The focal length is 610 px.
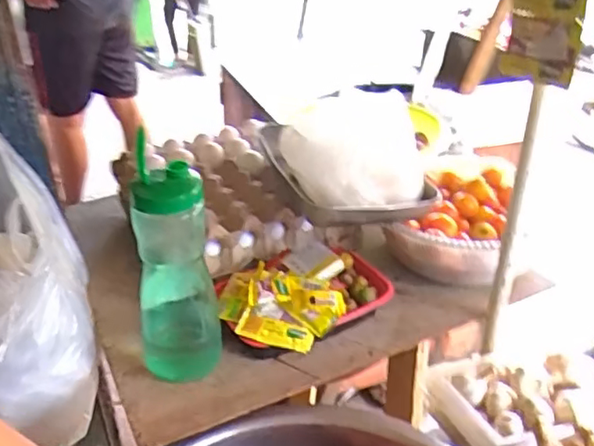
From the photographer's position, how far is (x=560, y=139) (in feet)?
2.38

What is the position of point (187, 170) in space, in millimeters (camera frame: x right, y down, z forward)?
(-109, -52, 608)

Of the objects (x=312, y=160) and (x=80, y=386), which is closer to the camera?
(x=80, y=386)

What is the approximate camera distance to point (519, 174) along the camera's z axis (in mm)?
674

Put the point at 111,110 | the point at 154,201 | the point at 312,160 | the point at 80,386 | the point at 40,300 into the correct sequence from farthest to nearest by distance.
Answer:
the point at 111,110
the point at 312,160
the point at 80,386
the point at 40,300
the point at 154,201

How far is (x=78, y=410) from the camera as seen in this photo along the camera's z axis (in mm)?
718

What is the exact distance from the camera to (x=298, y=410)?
690 mm

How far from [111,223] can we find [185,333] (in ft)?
1.26

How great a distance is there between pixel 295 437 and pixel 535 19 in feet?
1.61

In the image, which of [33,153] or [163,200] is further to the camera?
[33,153]

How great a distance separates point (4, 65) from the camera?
0.73 m

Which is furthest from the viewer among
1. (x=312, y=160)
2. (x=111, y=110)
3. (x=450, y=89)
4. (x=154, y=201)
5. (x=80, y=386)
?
(x=111, y=110)

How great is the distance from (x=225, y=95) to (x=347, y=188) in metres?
1.27

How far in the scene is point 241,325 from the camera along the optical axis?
0.71 meters

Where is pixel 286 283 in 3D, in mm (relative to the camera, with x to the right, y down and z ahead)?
(-13, 72, 733)

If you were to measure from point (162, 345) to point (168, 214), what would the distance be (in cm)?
17.9

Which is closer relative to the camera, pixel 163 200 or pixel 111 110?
pixel 163 200

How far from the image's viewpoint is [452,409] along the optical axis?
2.231 ft

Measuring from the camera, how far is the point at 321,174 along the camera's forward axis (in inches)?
32.91

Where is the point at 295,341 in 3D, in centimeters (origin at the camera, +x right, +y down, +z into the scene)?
(-0.2, 13.3, 68.9)

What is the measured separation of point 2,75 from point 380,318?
55.4 centimetres

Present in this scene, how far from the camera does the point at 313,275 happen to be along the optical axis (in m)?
0.74

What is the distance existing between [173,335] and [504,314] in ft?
1.89
